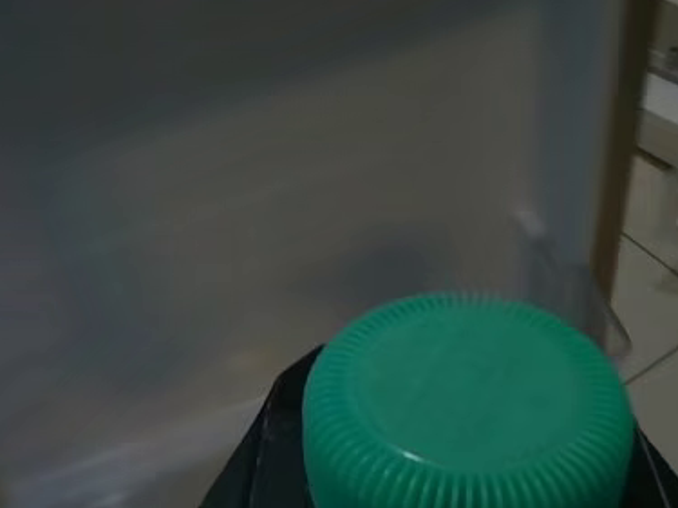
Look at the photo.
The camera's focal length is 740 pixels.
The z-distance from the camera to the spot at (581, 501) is 2.3 inches.
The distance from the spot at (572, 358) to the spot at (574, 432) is 0.4 inches.
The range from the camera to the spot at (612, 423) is 2.5 inches.
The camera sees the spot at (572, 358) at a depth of 2.7 inches.
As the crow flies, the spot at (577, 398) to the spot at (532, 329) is 0.4 inches.
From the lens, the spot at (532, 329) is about 2.9 inches away.
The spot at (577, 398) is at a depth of 2.5 inches.
